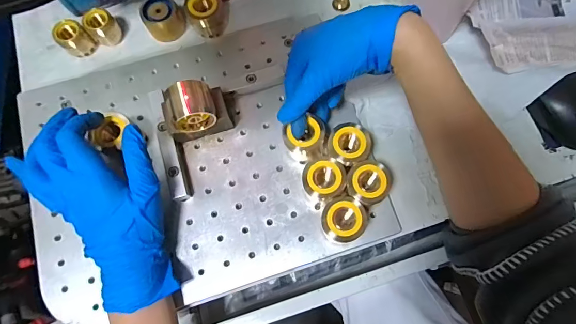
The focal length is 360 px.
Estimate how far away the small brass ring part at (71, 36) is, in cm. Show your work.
Endpoints: (59, 21), (88, 56)
Physical size ≈ 5.0 cm
Apparent size = √((88 - 59)² + (56 - 21)²) = 45 px
Distance = focal length × physical size / apparent size = 360 × 5.0 / 45 = 40.0 cm
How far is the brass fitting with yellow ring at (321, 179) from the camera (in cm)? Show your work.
Endpoints: (302, 179), (346, 179)
Physical size ≈ 4.2 cm
Apparent size = 346 - 302 = 44 px
Distance = focal length × physical size / apparent size = 360 × 4.2 / 44 = 34.4 cm
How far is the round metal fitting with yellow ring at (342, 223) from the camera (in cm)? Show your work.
Endpoints: (321, 220), (367, 220)
Physical size ≈ 4.3 cm
Apparent size = 367 - 321 = 46 px
Distance = focal length × physical size / apparent size = 360 × 4.3 / 46 = 33.7 cm
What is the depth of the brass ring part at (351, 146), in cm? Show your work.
Endpoints: (330, 143), (372, 143)
Physical size ≈ 4.2 cm
Apparent size = 372 - 330 = 42 px
Distance = focal length × physical size / apparent size = 360 × 4.2 / 42 = 36.0 cm
